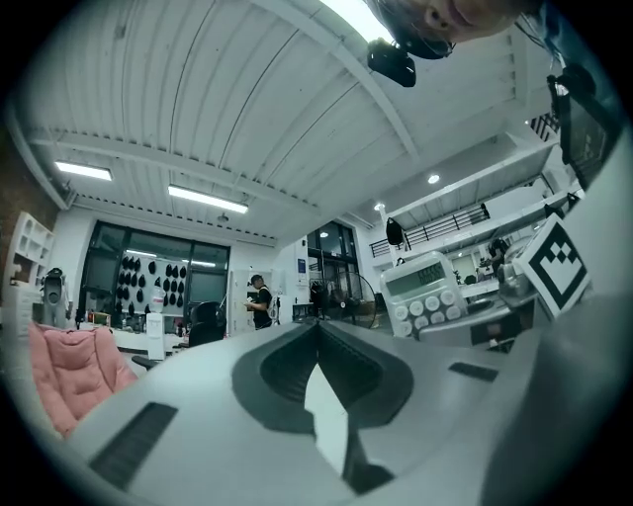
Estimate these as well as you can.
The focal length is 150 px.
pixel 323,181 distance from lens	225.7 centimetres
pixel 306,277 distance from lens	470.8 centimetres
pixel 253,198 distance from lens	246.3 centimetres
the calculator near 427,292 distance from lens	15.5 centimetres
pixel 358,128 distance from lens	142.7 centimetres
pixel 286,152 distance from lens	169.7 centimetres
